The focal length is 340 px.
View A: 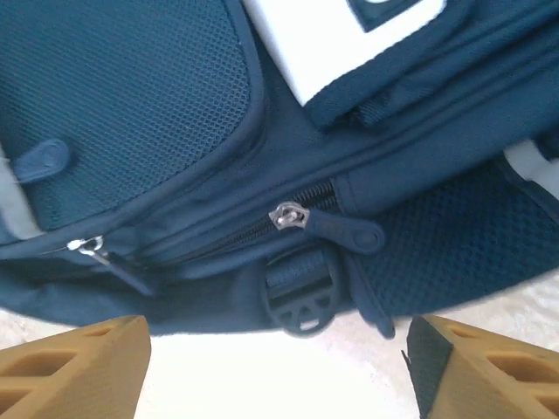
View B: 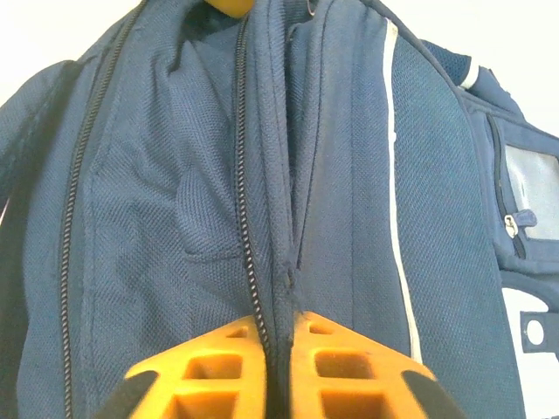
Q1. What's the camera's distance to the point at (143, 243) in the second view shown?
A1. about 0.109 m

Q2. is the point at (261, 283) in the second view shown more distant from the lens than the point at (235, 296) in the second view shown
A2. nope

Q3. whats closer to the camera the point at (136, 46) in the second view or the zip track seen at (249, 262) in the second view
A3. the zip track seen at (249, 262) in the second view

